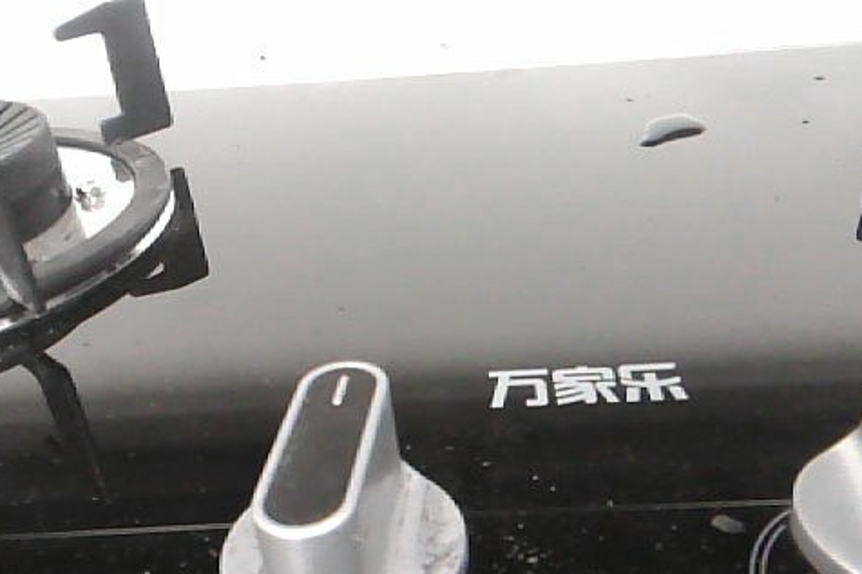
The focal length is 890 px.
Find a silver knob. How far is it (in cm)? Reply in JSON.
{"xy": [337, 498], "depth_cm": 13.9}
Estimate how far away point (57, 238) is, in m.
0.302
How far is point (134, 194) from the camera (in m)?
0.324
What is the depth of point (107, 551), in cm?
18.9
